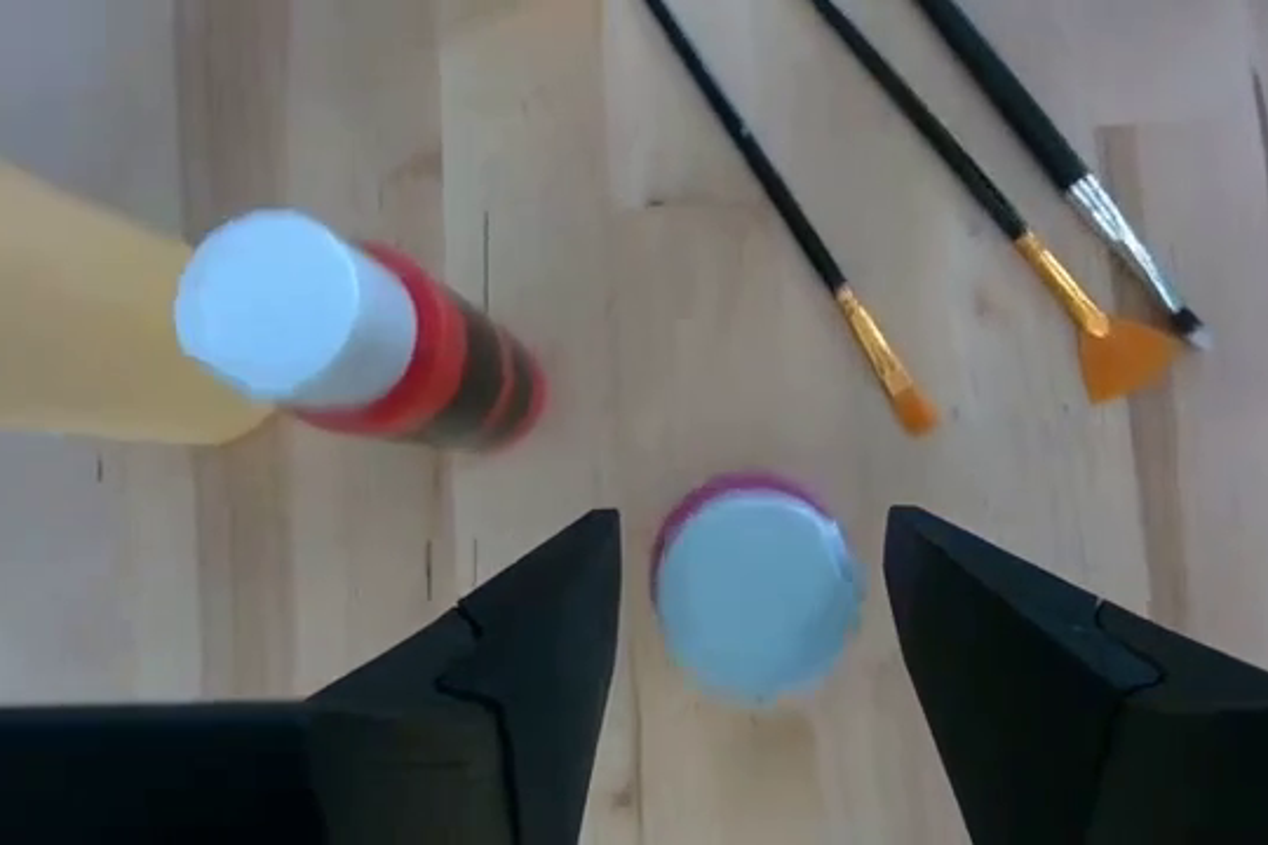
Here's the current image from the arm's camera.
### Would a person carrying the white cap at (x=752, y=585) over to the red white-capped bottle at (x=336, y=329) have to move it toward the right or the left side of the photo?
Left.

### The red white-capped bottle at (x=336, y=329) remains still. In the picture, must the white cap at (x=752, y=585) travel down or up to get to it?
Up.

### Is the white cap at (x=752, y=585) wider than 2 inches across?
Nope.

